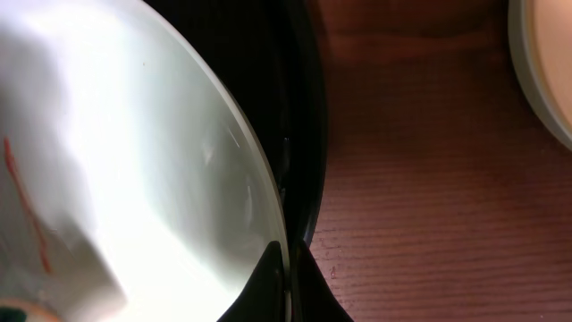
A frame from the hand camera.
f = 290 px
Query: Where along the depth axis is point (522,34), counting from the camera? Roughly is fine.
Result: 14 cm
Query: what depth is point (570,132) at
Roughly is fine.
Result: 14 cm
Query: Depth of point (443,172) from the viewer? Roughly is fine.
Result: 16 cm
Query: Tell me the distance from the viewpoint to point (466,216). Roughly is fine.
Result: 16 cm
Query: So how far away from us is point (380,78) in this picture? Roughly is fine.
Result: 15 cm
